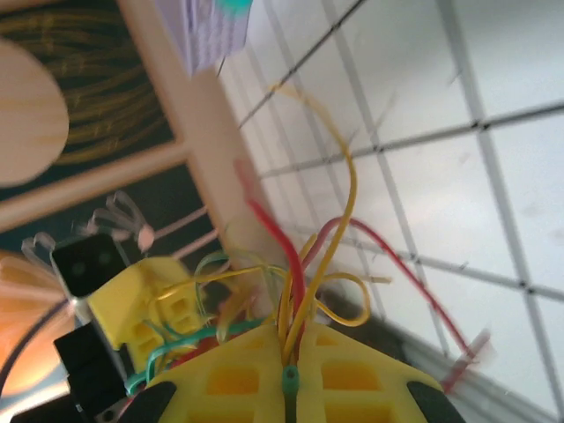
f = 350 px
Depth of the spot at column 176, row 117 from the viewer? I need it in inches.
27.4 inches.

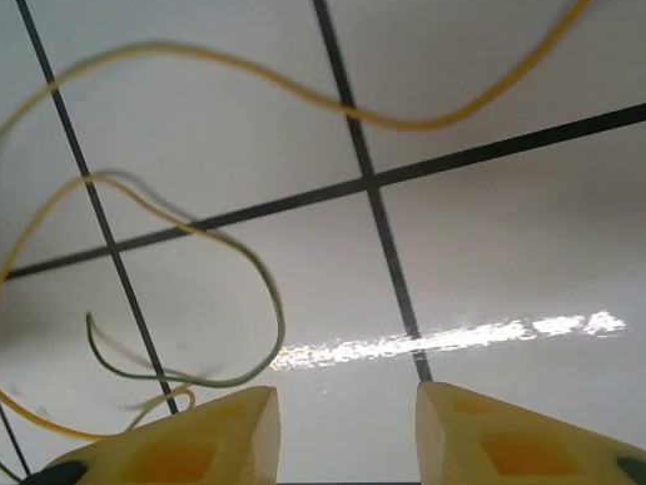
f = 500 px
Depth of the spot at column 213, row 25 from the viewer? I need it in inches.
5.6 inches.

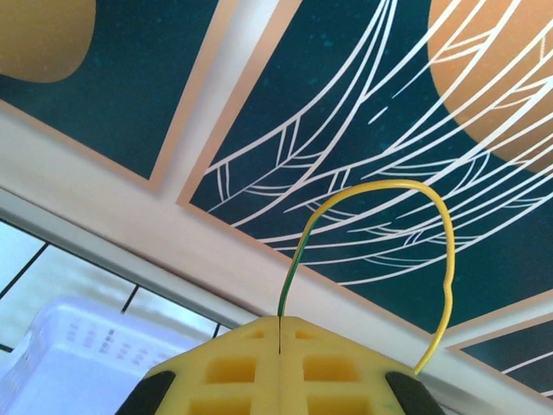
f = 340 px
Depth of the spot at column 429, row 136 from the viewer? I need it in inches.
8.9 inches.

